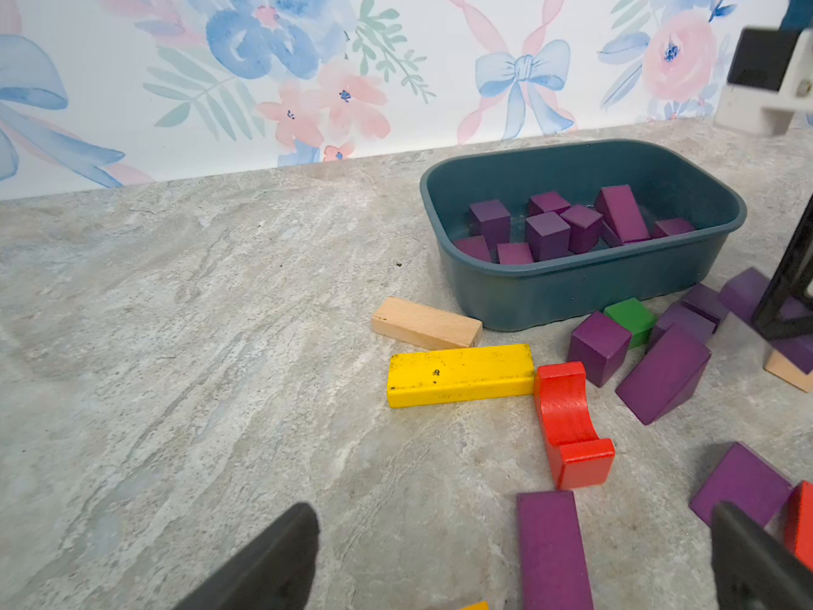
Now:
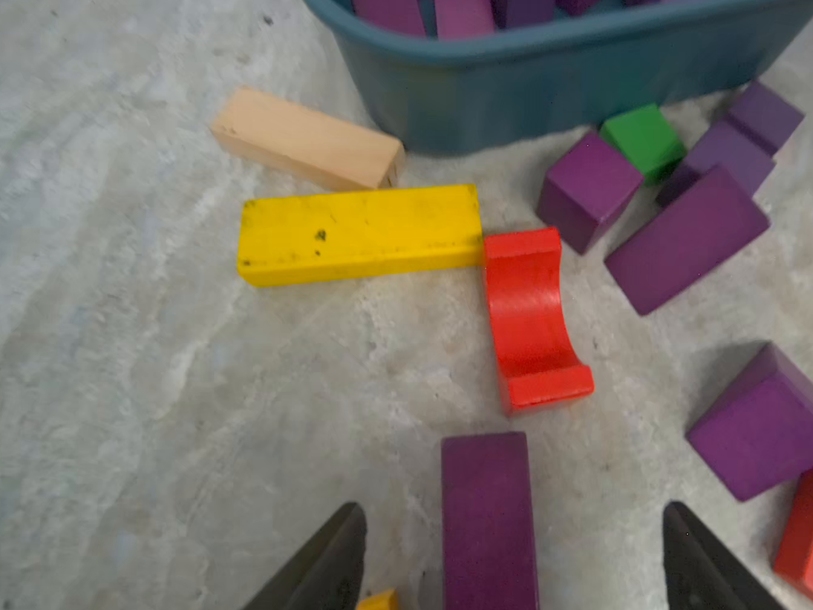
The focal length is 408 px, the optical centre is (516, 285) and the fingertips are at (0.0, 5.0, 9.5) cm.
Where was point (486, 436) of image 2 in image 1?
[545, 492]
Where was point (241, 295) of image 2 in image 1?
[380, 413]
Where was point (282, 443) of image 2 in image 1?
[405, 506]
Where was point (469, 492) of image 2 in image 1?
[537, 528]
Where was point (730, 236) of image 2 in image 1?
[692, 365]
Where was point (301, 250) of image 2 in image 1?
[425, 381]
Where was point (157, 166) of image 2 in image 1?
[333, 341]
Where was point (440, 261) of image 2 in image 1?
[508, 388]
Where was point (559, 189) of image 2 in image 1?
[580, 340]
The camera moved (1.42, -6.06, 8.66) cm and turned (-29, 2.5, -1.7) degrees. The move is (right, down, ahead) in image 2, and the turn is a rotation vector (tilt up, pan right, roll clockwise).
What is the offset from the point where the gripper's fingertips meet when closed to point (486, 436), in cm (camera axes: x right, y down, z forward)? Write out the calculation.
Match in image 1: (545, 492)
Lens distortion: small
Corrected for the turn = (545, 492) rotated by (29, -2.5, 1.7) degrees = (522, 270)
Shift in y = 270 − 436 = -166 px
Pixels from centre = 270 − 285 = -15 px
Depth = (focal length × move down − pixels from centre × move ahead) ÷ shift = (408 × (-6.06) − (-15) × 8.66) ÷ (-166) = (-2472.48 − (-129.9)) ÷ (-166) = -2342.58 ÷ (-166) = 14.1 cm
Right of the camera ≈ -1.0 cm
Down from the camera ≈ 4.9 cm
From the fingertips = (right, down, depth) − fingertips = (-1.0, 4.9, 14.1) − (0.0, 5.0, 9.5) = (-1.0, -0.1, 4.6) cm
Between the fingers? no
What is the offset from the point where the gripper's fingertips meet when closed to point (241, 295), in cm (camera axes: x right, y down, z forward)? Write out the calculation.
Match in image 1: (380, 413)
Lens distortion: small
Corrected for the turn = (380, 413) rotated by (29, -2.5, 1.7) degrees = (363, 197)
Shift in x = 363 − 241 = 122 px
Pixels from centre = 363 − 516 = -153 px
Depth = (focal length × move right − pixels from centre × move ahead) ÷ shift = (408 × 1.42 − (-153) × 8.66) ÷ 122 = (579.36 − (-1324.98)) ÷ 122 = 1904.34 ÷ 122 = 15.6 cm
Right of the camera = (x − centre x) × depth ÷ focal length = (241 − 516) × 15.6 ÷ 408 = -10.5 cm
Down from the camera = (y − centre y) × depth ÷ focal length = (295 − 285) × 15.6 ÷ 408 = 0.4 cm
From the fingertips = (right, down, depth) − fingertips = (-10.5, 0.4, 15.6) − (0.0, 5.0, 9.5) = (-10.5, -4.6, 6.1) cm
Between the fingers? no
